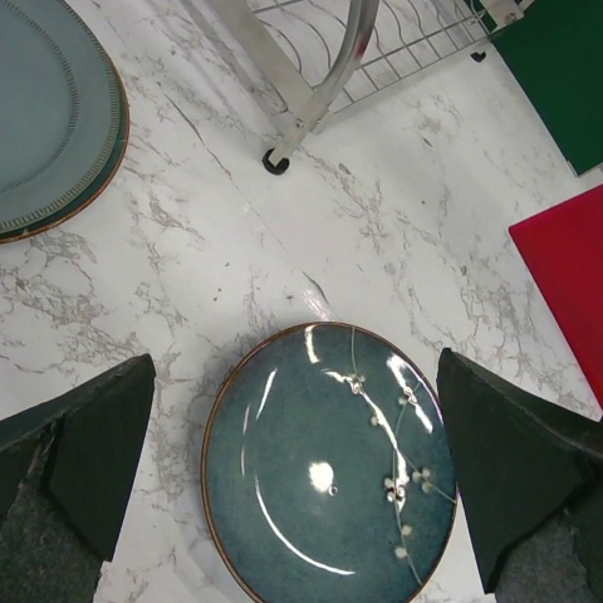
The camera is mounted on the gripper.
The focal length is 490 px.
Q: If the robot moves its gripper to the right, does the gripper move away from the blue plate located at (5,101)?
[1] Yes [2] No
A: 1
Q: how far and which way, in camera directions (left/right, up/down, forward/back), is the blue plate located at (5,101) from the dark teal plate located at (329,486)?
[1] 0.22 metres to the left, 0.27 metres up, 0.04 metres back [2] 0.22 metres to the right, 0.27 metres up, 0.04 metres back [3] 0.22 metres to the right, 0.27 metres down, 0.04 metres back [4] 0.22 metres to the left, 0.27 metres down, 0.04 metres back
A: 1
